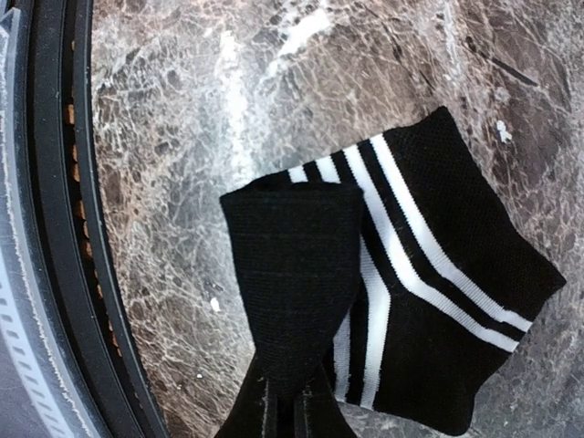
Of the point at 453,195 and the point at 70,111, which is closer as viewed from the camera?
the point at 453,195

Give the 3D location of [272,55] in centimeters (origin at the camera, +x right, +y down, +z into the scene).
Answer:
(-0.3, -4.8, 8.4)

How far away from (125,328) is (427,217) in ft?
0.387

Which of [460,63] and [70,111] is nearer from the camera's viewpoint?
[460,63]

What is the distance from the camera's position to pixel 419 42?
0.074 meters

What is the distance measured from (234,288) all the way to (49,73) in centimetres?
12.3

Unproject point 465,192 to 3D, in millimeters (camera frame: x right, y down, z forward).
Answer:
(51, -7, 77)

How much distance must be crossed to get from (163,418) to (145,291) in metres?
0.067

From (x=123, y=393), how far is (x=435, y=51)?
185 mm

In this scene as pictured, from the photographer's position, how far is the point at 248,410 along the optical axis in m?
0.067

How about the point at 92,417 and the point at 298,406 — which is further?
the point at 92,417

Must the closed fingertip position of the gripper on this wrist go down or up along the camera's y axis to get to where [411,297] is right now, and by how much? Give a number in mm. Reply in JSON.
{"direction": "up", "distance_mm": 29}

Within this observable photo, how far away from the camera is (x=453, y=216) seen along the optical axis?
78mm

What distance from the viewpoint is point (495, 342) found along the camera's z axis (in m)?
0.080

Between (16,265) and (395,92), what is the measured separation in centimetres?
18.3

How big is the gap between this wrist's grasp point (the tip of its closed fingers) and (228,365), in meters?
0.023

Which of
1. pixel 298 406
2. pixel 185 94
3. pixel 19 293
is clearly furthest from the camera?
pixel 19 293

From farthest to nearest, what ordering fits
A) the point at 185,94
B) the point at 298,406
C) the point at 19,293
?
the point at 19,293, the point at 185,94, the point at 298,406

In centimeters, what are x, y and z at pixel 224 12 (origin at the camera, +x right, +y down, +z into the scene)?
(-1.9, -6.6, 8.4)

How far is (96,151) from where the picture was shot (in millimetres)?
101

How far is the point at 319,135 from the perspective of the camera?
85 mm

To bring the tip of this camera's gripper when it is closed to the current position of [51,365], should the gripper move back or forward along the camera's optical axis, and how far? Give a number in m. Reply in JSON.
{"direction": "forward", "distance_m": 0.033}

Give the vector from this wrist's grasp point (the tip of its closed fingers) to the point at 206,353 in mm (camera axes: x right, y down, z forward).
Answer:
(-28, -3, 11)

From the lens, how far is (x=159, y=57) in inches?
3.56

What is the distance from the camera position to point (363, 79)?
0.080 m

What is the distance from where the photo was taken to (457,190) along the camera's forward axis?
3.04 inches

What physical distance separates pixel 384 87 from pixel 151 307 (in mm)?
108
